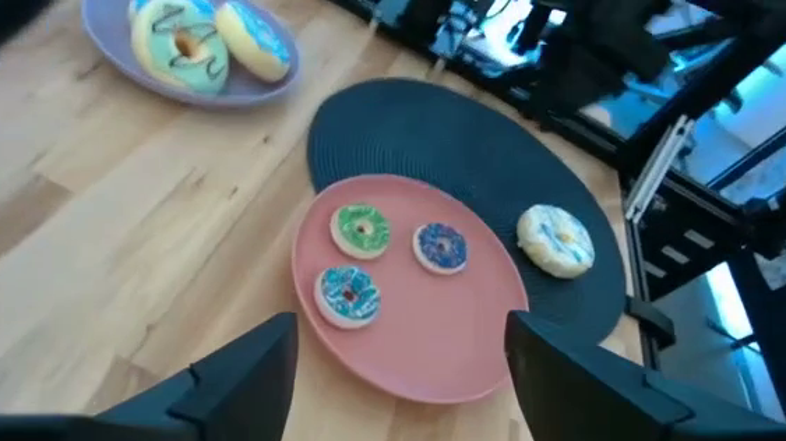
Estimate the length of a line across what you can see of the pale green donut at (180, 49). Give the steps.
Actual size: about 7.5 cm
Opposite edges: (133, 46), (225, 46)
Size in the image = 225 - 133 = 92 px
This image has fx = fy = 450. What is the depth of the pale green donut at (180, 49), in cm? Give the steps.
Depth = focal length * actual size / size in the image = 450 * 7.5 / 92 = 36.7 cm
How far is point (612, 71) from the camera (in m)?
0.39
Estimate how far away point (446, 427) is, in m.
0.32
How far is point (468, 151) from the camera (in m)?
0.54
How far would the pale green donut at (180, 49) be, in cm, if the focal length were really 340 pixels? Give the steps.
Depth = focal length * actual size / size in the image = 340 * 7.5 / 92 = 27.7 cm
